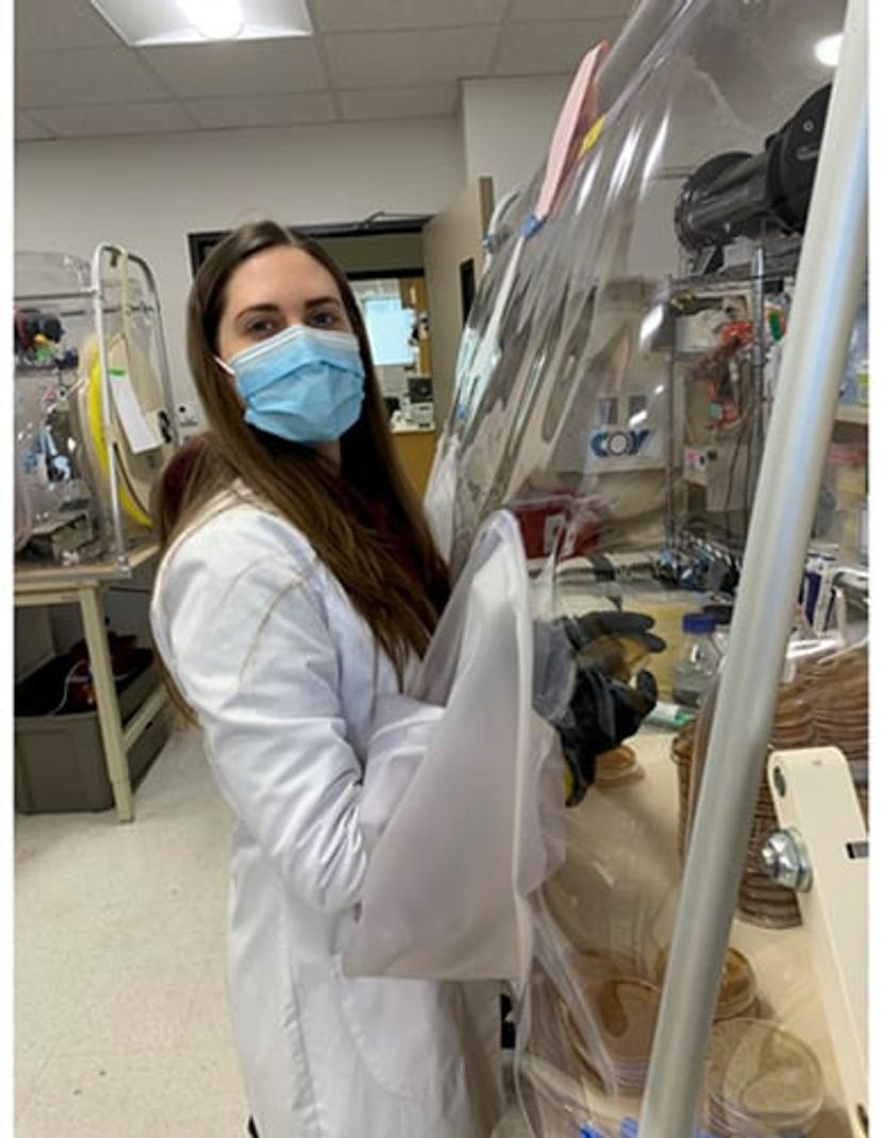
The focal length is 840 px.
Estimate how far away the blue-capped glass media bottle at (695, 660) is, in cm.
65.9
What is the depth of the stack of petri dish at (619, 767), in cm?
68.0
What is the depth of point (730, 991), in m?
0.582
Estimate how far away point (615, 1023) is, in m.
0.613
